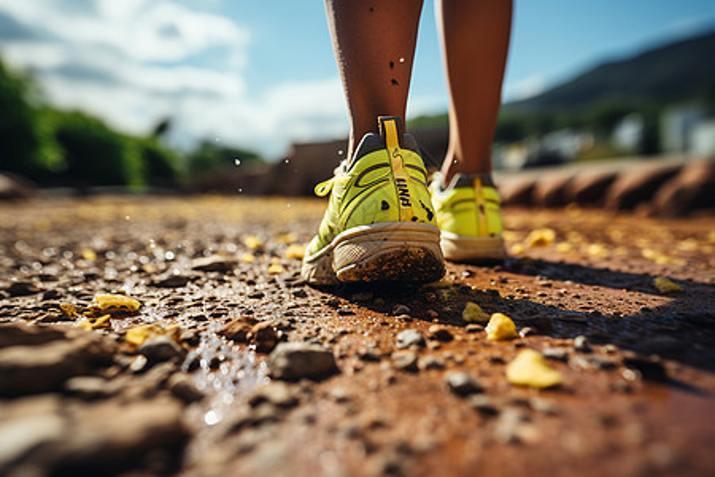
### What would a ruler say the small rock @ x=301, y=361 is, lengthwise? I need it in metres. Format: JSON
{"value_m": 0.036}

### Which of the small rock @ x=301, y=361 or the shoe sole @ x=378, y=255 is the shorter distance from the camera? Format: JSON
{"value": "small rock"}

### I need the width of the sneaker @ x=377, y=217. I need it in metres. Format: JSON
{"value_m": 0.098}

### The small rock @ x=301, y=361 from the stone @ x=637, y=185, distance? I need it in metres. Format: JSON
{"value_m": 1.196}

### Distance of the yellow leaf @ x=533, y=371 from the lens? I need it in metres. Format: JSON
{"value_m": 0.258}

